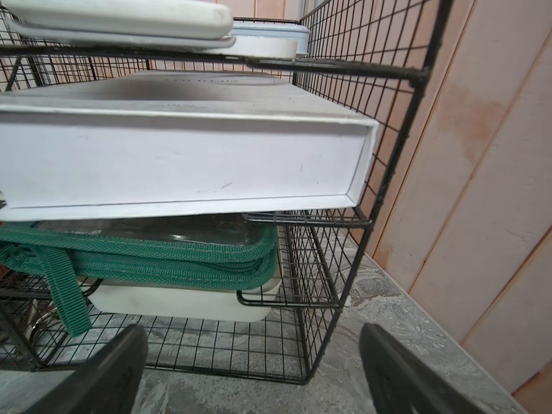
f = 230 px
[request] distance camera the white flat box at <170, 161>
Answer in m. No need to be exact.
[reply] Approx. 0.10 m.
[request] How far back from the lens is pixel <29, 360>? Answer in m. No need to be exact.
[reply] Approx. 0.17 m.
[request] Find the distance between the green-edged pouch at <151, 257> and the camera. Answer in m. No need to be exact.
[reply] Approx. 0.14 m.
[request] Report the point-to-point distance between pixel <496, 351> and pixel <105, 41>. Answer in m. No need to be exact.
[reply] Approx. 0.40 m.
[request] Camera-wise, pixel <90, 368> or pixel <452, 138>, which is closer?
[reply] Pixel <90, 368>.
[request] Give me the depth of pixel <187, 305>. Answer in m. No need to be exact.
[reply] Approx. 0.19 m.
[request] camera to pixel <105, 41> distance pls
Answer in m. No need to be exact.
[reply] Approx. 0.08 m.
